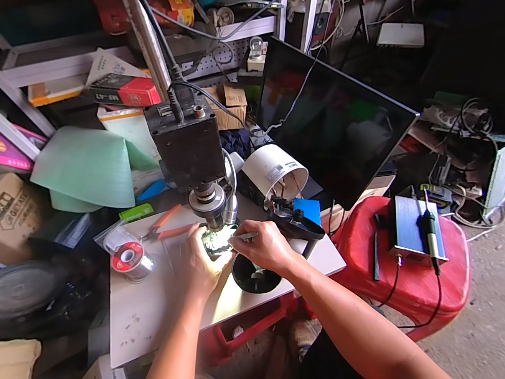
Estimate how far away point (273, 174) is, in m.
0.511
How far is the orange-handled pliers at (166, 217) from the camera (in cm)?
56.0
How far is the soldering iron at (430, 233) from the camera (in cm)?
51.5
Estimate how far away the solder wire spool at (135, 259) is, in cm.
48.6
